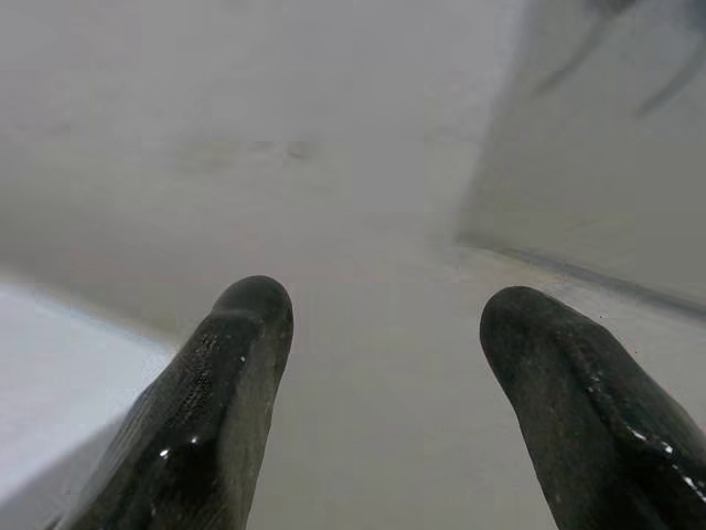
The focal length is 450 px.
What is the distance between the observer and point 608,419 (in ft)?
0.200

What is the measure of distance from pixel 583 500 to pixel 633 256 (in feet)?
0.993

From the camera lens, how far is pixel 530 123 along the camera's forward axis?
31.1 centimetres

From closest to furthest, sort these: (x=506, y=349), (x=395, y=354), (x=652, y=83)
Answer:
(x=506, y=349)
(x=652, y=83)
(x=395, y=354)

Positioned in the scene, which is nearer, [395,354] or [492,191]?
[492,191]

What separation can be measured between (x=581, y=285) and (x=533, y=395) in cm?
28.4

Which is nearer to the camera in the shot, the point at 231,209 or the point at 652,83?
the point at 652,83

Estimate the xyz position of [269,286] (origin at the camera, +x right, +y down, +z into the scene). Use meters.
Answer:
(-0.019, 0.005, 0.097)

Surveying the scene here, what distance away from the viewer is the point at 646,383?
0.212ft

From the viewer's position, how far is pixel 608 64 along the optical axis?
0.952 feet

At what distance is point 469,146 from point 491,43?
0.069m

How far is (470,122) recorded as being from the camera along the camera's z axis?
1.055 feet

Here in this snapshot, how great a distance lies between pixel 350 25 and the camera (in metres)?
0.325

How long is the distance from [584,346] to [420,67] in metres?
0.294

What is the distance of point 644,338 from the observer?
0.331 metres

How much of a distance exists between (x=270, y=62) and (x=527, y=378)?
1.097 feet

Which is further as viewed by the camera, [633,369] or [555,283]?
[555,283]

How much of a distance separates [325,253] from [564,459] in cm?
32.0

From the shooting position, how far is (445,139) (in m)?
0.330

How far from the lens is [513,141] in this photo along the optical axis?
31.8 cm

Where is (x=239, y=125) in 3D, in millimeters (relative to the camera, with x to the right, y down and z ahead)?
(-97, -115, 371)

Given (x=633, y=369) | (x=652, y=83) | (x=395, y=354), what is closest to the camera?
(x=633, y=369)

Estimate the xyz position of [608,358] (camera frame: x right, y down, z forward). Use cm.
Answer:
(3.9, 1.5, 6.8)
